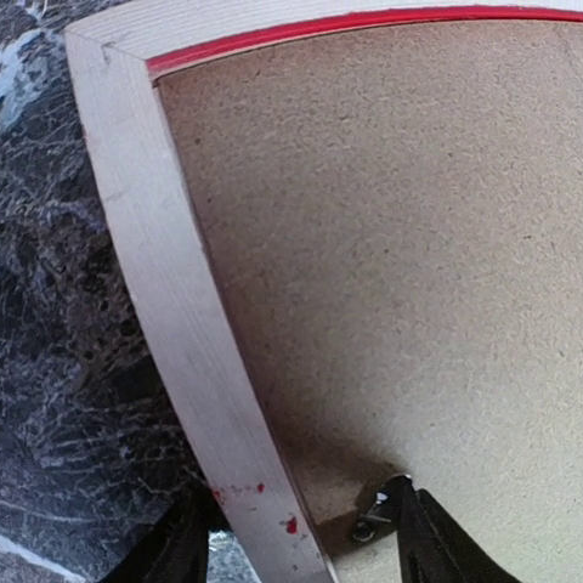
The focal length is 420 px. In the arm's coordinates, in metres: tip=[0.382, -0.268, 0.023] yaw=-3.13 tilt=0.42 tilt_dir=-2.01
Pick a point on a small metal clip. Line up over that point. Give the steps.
Small metal clip: pixel (374, 525)
Where the gripper would land: (303, 513)
Gap right in the picture ≈ 0.019 m
Gap up in the picture ≈ -0.007 m
Picture right, in the arm's axes = (cos(yaw), sin(yaw)) = (cos(-3.13), sin(-3.13)) = (-1.000, -0.012)
Picture up, in the arm's axes = (-sin(yaw), cos(yaw)) = (0.012, -1.000)
Move = gap right * picture right + gap up * picture up = 0.019 * (-1.000, -0.012) + (-0.007) * (0.012, -1.000) = (-0.019, 0.007) m
New position = tip + move = (0.382, -0.268) + (-0.019, 0.007) = (0.363, -0.261) m
Distance to move = sqrt((-0.019)^2 + 0.007^2) = 0.02025 m
Lined up before the move (within 0.02 m)? 0.02025 >= 0.02, so no
